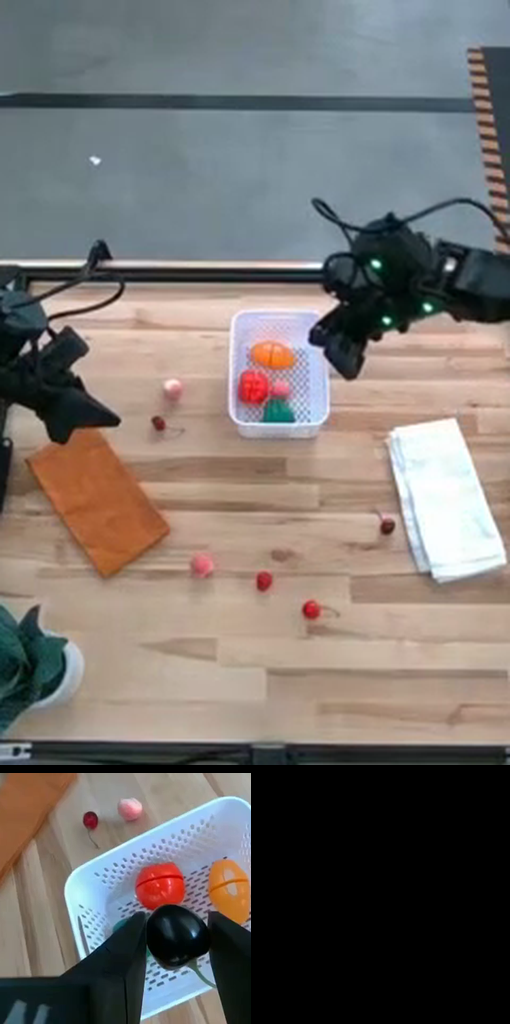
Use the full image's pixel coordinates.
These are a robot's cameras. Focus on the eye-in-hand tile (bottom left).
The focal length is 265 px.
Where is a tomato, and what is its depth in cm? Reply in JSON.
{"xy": [158, 884], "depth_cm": 27.2}
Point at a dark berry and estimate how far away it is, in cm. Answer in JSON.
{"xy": [174, 935], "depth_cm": 9.8}
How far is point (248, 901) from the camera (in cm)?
27.1
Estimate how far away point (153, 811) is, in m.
0.371
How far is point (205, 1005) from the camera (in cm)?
26.9
